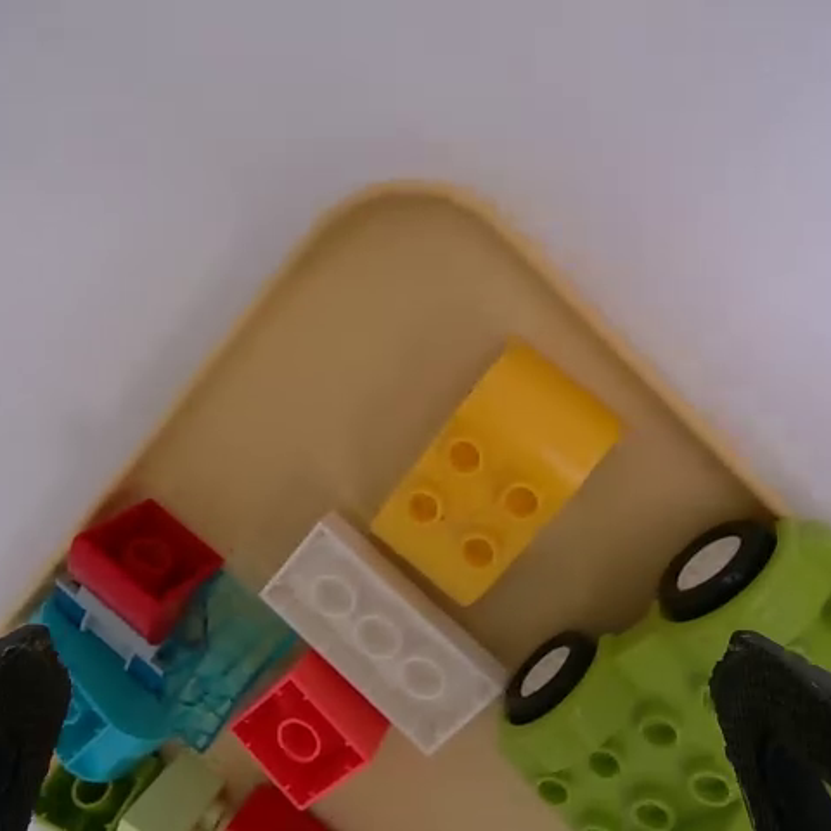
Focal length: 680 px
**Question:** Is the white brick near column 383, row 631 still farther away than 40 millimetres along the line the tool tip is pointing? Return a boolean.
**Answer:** true

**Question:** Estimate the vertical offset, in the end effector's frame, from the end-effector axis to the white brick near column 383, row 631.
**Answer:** Move the gripper 56 millimetres down.

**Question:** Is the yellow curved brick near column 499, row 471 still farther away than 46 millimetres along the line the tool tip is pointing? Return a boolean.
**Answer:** true

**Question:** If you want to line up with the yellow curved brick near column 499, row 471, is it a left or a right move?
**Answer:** For the yellow curved brick near column 499, row 471, it's right.

